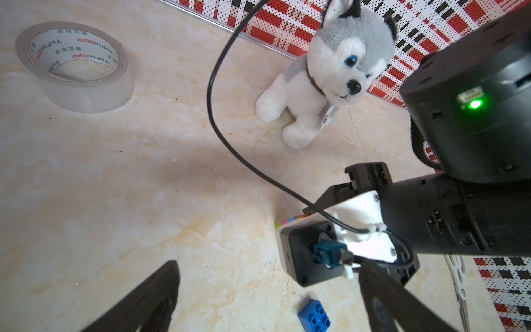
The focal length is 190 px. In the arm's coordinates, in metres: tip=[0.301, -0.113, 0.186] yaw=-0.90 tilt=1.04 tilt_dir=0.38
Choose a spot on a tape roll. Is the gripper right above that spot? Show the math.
Tape roll: pixel (50, 44)
Where the gripper would land: (206, 271)
Gap right in the picture ≈ -0.225 m
Gap up in the picture ≈ 0.226 m
Picture right, in the arm's axes = (cos(yaw), sin(yaw)) = (cos(-0.90), sin(-0.90)) = (0.622, -0.783)
Picture up, in the arm's axes = (-sin(yaw), cos(yaw)) = (0.783, 0.622)
Move = gap right · picture right + gap up · picture up = -0.225 · (0.622, -0.783) + 0.226 · (0.783, 0.622) = (0.037, 0.317) m
Goal = tip + move = (0.301, -0.113) + (0.037, 0.317) = (0.338, 0.204) m
Length of the move = √(0.037² + 0.317²) = 0.319 m
Lined up (within 0.02 m)? 0.319 ≥ 0.02, so no
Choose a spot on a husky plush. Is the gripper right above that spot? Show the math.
Husky plush: pixel (327, 78)
Where the gripper would land: (206, 271)
Gap right in the picture ≈ 0.105 m
Gap up in the picture ≈ 0.224 m
Picture right, in the arm's axes = (cos(yaw), sin(yaw)) = (cos(-0.90), sin(-0.90)) = (0.622, -0.783)
Picture up, in the arm's axes = (-sin(yaw), cos(yaw)) = (0.783, 0.622)
Move = gap right · picture right + gap up · picture up = 0.105 · (0.622, -0.783) + 0.224 · (0.783, 0.622) = (0.241, 0.057) m
Goal = tip + move = (0.301, -0.113) + (0.241, 0.057) = (0.542, -0.056) m
Length of the move = √(0.241² + 0.057²) = 0.248 m
Lined up (within 0.02 m)? 0.248 ≥ 0.02, so no
